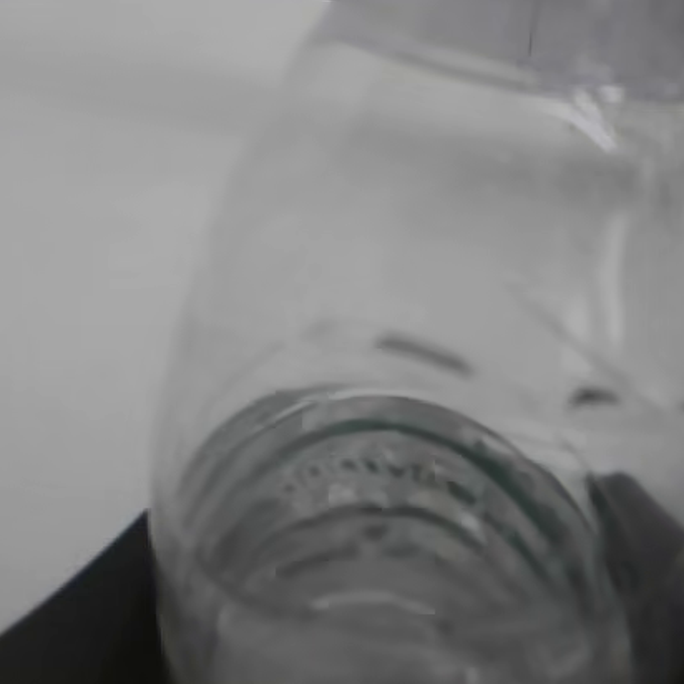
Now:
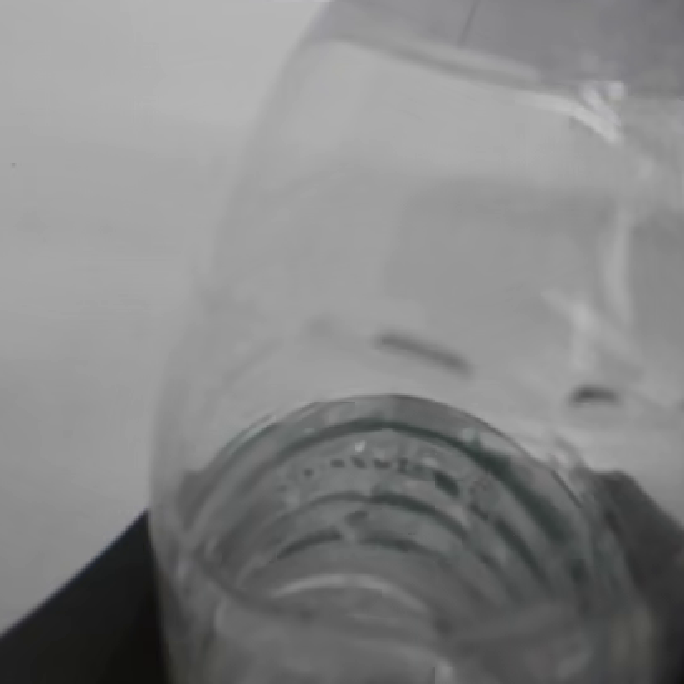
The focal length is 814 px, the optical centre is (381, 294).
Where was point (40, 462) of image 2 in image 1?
[126, 442]
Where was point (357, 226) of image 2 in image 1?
[426, 235]
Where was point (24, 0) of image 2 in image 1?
[108, 5]
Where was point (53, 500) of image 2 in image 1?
[139, 479]
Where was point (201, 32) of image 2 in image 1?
[276, 41]
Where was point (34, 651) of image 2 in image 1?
on the gripper
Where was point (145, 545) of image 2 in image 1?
on the gripper
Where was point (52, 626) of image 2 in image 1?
on the gripper
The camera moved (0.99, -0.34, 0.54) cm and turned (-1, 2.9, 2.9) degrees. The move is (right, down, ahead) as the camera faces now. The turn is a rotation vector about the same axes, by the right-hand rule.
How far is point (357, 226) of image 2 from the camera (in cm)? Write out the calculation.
Same point in image 1: (426, 235)
Lens distortion: small
With the camera's turn undone = (426, 235) rotated by (1, -2.9, -2.9) degrees = (381, 220)
Parallax in x = 381 - 357 = 24 px
Pixels from centre = 381 - 381 = 0 px
Depth = (focal length * move right - pixels from centre * move ahead) / parallax = (814 * 0.99 - 0 * 0.54) / 24 = (805.86 - 0) / 24 = 805.86 / 24 = 33.6 cm
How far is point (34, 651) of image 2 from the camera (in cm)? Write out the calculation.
Same point in image 1: it moves with the camera, so can't triangulate
Estimated depth ~ 7.6 cm
